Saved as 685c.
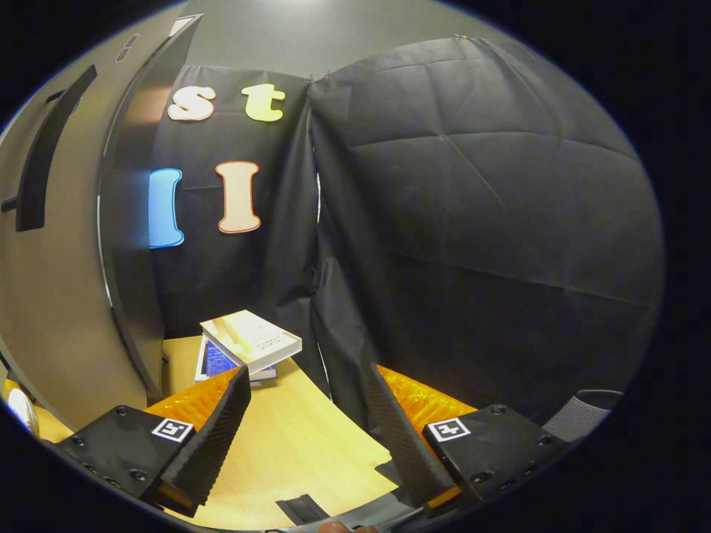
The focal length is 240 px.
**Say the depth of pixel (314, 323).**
0.948 m

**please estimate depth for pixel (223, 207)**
0.709 m

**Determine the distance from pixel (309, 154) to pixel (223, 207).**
0.455 m

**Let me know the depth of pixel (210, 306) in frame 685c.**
0.721 m

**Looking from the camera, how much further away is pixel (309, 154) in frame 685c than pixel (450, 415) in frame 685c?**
0.816 m

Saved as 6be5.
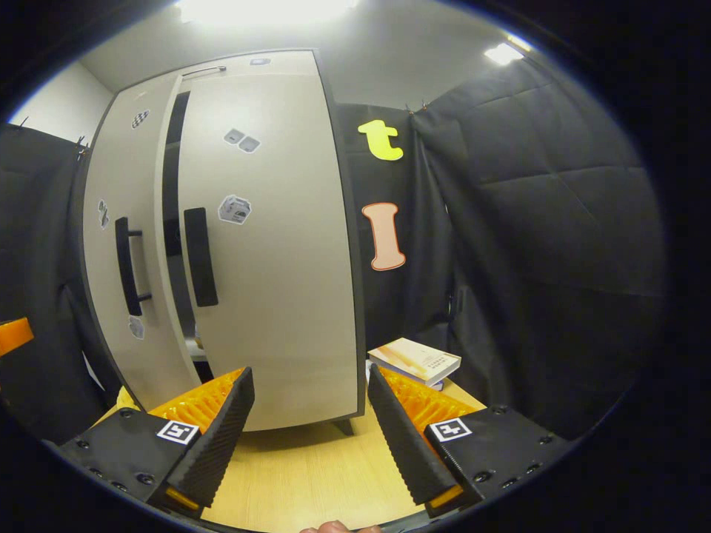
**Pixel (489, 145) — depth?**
0.668 m

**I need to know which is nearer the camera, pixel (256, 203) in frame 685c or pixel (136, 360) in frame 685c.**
pixel (136, 360) in frame 685c

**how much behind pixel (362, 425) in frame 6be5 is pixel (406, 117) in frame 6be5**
0.576 m

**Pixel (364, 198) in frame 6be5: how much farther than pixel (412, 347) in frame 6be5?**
0.189 m

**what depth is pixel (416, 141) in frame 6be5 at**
1.046 m

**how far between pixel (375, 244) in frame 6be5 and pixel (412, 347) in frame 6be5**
0.467 m

